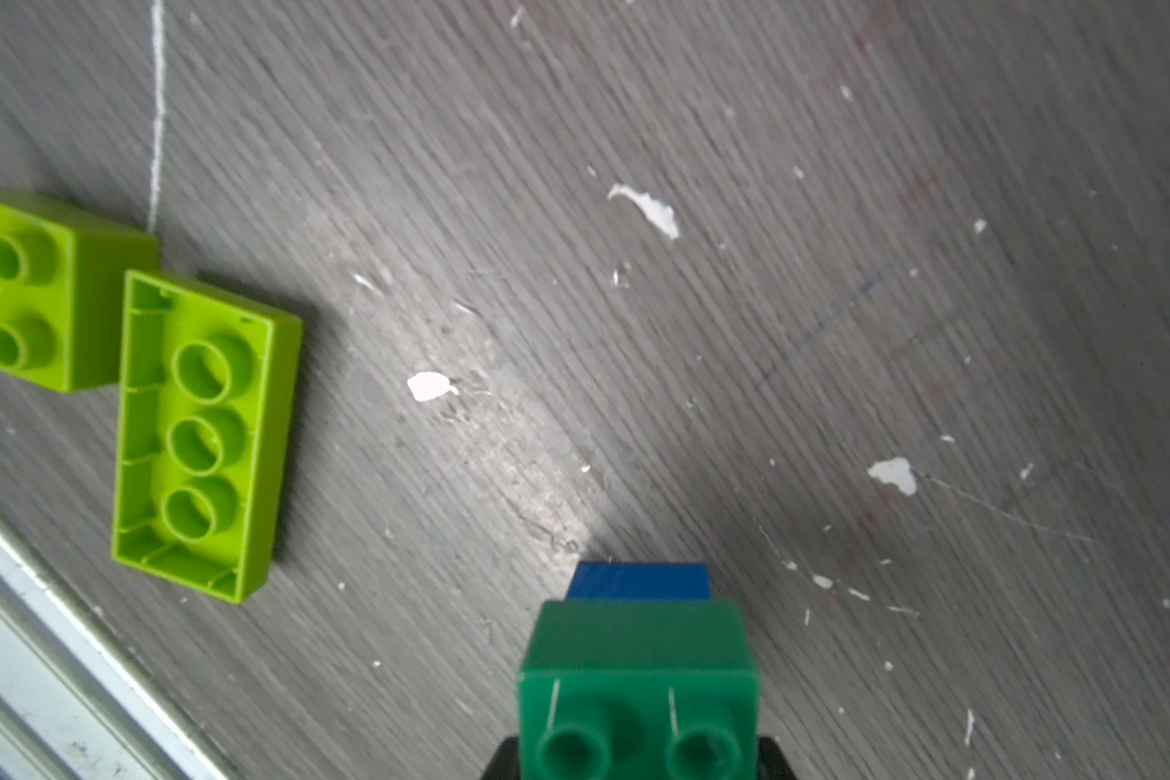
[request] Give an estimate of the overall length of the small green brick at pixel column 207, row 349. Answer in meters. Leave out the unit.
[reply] 0.066
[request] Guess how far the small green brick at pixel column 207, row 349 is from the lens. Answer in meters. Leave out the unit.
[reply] 0.124
